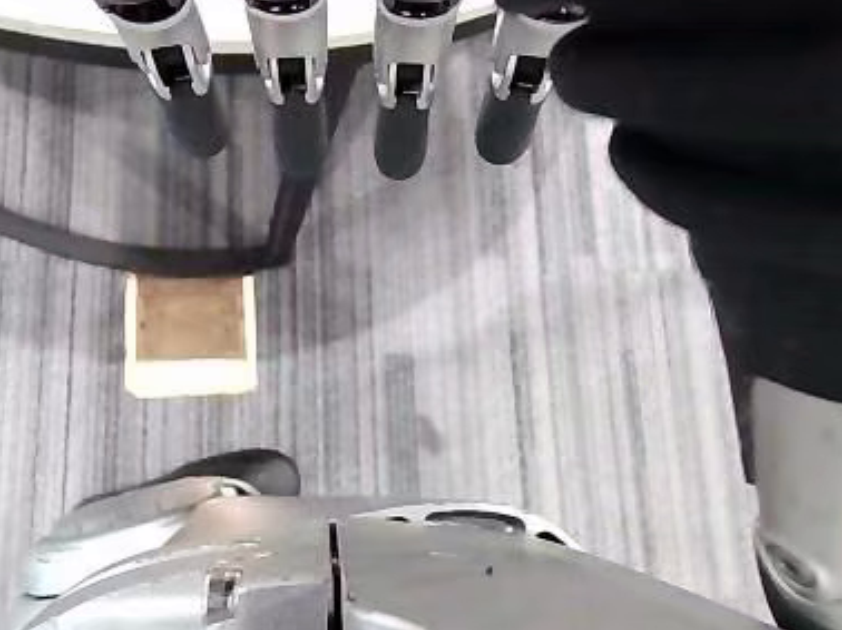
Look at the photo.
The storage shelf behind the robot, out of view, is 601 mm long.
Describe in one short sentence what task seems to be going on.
A robotic hand is held open above a striped floor, but no clear task can be made out.

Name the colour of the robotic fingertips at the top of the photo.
Dark grey

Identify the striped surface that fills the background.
A carpeted floor

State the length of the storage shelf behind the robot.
The storage shelf is 601 mm long.

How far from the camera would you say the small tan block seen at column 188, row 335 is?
Around 58.5 centimeters.

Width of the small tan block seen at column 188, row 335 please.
My estimate is 11.1 centimeters.

